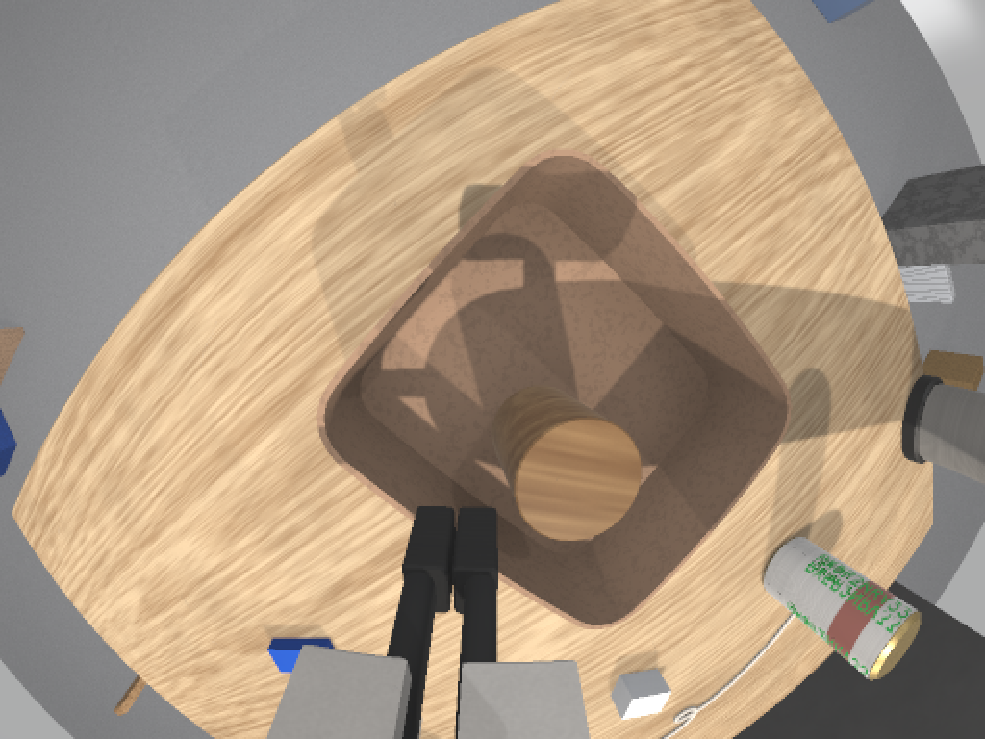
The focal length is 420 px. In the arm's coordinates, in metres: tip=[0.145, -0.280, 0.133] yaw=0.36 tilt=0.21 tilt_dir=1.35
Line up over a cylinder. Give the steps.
Cylinder: at (564, 462)
Spot straight below the gripper: (449, 417)
Gap right in the picture ~ 0.038 m
Gap up in the picture ~ -0.001 m
Picture right, in the arm's axes = (cos(yaw), sin(yaw)) = (cos(0.36), sin(0.36)) = (0.936, 0.352)
Picture up, in the arm's axes = (-sin(yaw), cos(yaw)) = (-0.352, 0.936)
Move = gap right * picture right + gap up * picture up = 0.038 * (0.936, 0.352) + (-0.001) * (-0.352, 0.936) = (0.036, 0.012) m
Target = tip + move = (0.145, -0.280) + (0.036, 0.012) = (0.181, -0.268) m
Length of the move = sqrt(0.036**2 + 0.012**2) = 0.038 m
Lined up before the move (within 0.02 m)? 0.038 >= 0.02, so no
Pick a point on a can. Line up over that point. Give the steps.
Can: at (841, 607)
Spot straight below the gripper: (449, 417)
Gap right in the picture ~ 0.242 m
Gap up in the picture ~ -0.122 m
Picture right, in the arm's axes = (cos(yaw), sin(yaw)) = (cos(0.36), sin(0.36)) = (0.936, 0.352)
Picture up, in the arm's axes = (-sin(yaw), cos(yaw)) = (-0.352, 0.936)
Move = gap right * picture right + gap up * picture up = 0.242 * (0.936, 0.352) + (-0.122) * (-0.352, 0.936) = (0.269, -0.029) m
Target = tip + move = (0.145, -0.280) + (0.269, -0.029) = (0.414, -0.309) m
Length of the move = sqrt(0.269**2 + (-0.029)**2) = 0.271 m
Lined up before the move (within 0.02 m)? 0.271 >= 0.02, so no
